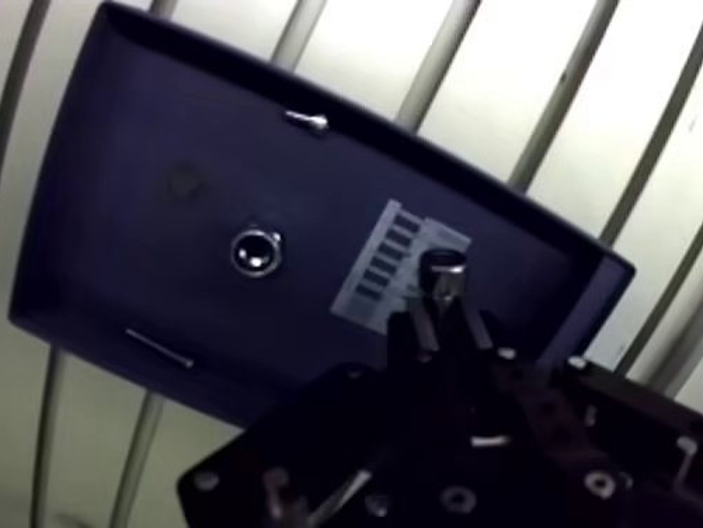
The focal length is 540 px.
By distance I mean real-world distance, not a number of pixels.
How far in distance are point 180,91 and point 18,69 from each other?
76mm

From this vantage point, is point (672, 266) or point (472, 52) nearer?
point (472, 52)

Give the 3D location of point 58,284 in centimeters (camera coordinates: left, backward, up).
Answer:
(12.0, -19.7, -0.8)

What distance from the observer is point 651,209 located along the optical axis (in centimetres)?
20.8

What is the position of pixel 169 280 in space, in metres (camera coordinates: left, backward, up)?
(0.071, -0.202, -0.006)

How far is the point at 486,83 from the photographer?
0.613 ft

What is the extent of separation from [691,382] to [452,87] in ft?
0.622

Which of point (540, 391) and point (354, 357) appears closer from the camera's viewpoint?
point (540, 391)

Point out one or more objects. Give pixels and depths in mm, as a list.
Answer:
- small screw (305,121): 180 mm
- dark tray (132,183): 188 mm
- thin pin (159,347): 209 mm
- white striped label (378,260): 204 mm

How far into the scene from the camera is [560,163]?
0.199 m

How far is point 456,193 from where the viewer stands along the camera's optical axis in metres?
0.195

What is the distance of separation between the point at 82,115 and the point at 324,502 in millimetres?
149

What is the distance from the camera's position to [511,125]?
0.193 metres

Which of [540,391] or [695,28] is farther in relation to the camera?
[695,28]

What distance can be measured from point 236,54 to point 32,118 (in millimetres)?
94

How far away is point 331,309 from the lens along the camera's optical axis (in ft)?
0.689

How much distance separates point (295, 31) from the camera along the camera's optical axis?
18.1cm

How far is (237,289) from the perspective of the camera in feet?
0.672
